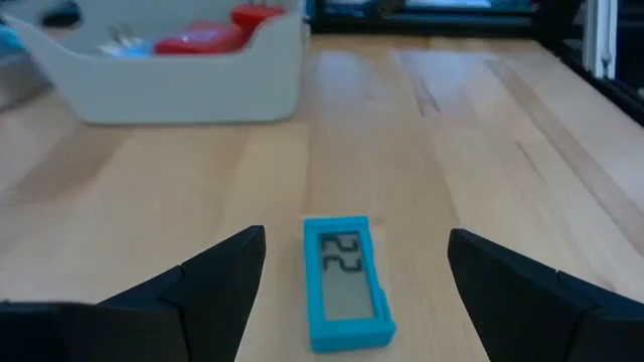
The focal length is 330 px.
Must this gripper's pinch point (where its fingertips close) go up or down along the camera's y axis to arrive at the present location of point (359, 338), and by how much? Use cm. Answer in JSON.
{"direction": "down", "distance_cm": 4.4}

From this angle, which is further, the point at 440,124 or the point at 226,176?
the point at 440,124

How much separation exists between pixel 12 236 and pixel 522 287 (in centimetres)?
24.3

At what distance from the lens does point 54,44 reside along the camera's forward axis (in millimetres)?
213

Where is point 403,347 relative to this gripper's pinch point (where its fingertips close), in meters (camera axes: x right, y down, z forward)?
(0.024, 0.052, 0.032)

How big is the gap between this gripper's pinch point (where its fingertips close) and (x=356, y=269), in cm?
5.1

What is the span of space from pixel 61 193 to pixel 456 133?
11.14 inches

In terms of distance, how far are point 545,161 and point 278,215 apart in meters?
0.20

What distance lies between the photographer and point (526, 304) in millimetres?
70

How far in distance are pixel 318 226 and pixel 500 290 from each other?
0.338ft

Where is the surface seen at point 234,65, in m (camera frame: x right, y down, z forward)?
(-0.064, -0.084, 0.230)

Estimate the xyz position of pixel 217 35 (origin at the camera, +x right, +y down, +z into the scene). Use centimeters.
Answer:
(-8.4, -11.6, 25.3)

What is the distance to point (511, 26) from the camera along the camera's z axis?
41.5cm

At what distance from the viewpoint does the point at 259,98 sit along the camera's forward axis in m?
0.25

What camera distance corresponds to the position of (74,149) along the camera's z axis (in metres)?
0.24

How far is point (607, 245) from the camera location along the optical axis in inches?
7.20

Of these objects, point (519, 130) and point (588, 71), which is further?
point (588, 71)

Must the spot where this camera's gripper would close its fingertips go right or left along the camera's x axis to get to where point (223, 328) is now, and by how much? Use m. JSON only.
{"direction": "left", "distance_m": 0.034}

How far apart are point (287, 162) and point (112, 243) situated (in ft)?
0.38

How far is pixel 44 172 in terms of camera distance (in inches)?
8.63

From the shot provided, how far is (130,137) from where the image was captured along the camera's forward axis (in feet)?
0.82

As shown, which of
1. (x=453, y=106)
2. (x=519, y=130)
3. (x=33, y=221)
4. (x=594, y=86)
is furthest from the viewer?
(x=594, y=86)

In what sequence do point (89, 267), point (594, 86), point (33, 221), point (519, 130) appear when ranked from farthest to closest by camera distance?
point (594, 86)
point (519, 130)
point (33, 221)
point (89, 267)

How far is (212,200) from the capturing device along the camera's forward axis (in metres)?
0.20

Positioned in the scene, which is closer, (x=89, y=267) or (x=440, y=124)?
(x=89, y=267)

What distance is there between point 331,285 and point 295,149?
0.12 meters

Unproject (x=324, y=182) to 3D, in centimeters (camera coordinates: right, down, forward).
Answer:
(0.0, -0.1, 21.7)
